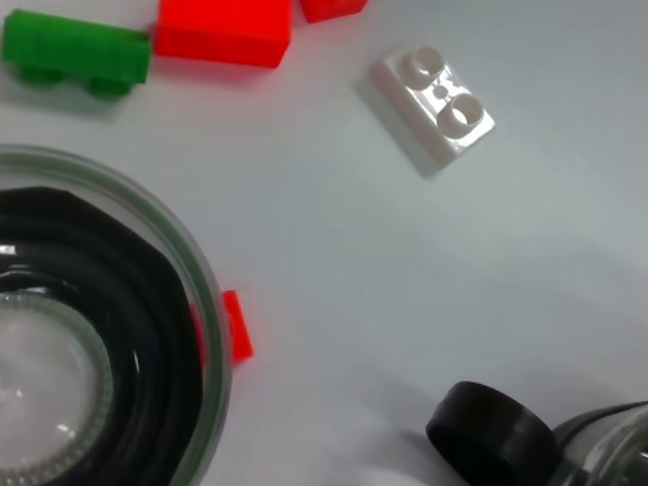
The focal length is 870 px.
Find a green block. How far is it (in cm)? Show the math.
Pixel: (49, 46)
Endpoints: (4, 42), (148, 68)
Apparent size = sqrt((148 - 4)^2 + (68 - 42)^2) = 146 px
Physical size ≈ 3.1 cm
Depth = focal length * physical size / apparent size = 870 * 3.1 / 146 = 18.5 cm
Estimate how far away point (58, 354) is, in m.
0.18
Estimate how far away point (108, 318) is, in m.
0.18
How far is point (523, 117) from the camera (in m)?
0.23
